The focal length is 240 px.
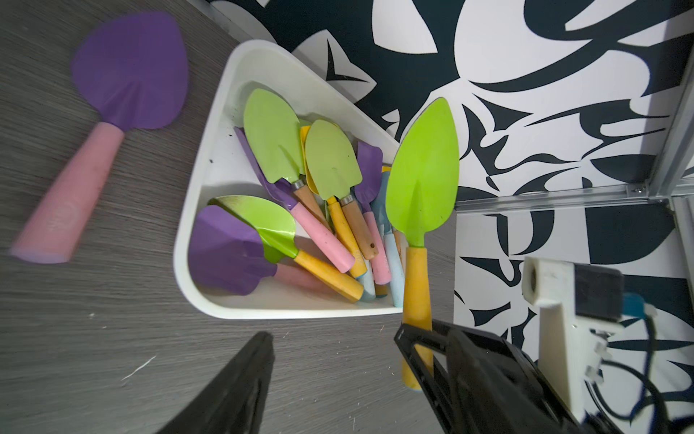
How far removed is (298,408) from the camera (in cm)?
31.5

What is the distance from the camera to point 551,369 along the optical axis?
0.159 m

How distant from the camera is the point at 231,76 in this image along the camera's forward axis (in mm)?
214

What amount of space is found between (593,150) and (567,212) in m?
0.219

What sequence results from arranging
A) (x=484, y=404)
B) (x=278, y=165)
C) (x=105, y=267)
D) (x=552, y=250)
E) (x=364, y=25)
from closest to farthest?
(x=484, y=404) → (x=105, y=267) → (x=278, y=165) → (x=364, y=25) → (x=552, y=250)

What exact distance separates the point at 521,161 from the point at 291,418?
613 millimetres

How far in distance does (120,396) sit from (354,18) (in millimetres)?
422

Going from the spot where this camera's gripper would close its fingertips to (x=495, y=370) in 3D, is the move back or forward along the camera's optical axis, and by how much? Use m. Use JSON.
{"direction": "back", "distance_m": 0.022}

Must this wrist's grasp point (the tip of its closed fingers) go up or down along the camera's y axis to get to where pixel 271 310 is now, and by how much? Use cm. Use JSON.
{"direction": "down", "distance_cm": 3.5}

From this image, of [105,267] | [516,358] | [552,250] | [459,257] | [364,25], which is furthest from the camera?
[459,257]

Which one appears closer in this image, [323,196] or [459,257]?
[323,196]

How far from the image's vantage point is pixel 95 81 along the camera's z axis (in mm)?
197

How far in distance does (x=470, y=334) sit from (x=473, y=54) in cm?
32.3

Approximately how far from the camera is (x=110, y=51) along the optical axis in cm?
20.3

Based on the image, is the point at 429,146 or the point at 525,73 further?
the point at 525,73

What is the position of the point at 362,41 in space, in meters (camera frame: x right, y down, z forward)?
(0.011, -0.210, 0.324)

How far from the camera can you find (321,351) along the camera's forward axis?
35.0cm

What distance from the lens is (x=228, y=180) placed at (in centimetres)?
26.5

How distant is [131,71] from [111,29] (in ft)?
0.106

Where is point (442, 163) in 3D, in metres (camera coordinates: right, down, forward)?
(0.071, -0.034, 0.194)

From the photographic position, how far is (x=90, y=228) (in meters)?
0.192

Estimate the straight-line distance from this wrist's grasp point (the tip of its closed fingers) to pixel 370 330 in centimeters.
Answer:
36.8

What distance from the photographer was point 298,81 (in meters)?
0.280

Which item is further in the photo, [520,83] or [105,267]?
[520,83]

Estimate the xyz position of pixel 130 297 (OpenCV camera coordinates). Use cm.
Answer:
(-19.0, 7.1, 20.6)

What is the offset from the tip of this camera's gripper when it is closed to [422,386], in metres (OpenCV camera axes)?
(0.048, 0.064, 0.072)

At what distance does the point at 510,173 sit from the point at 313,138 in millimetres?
525
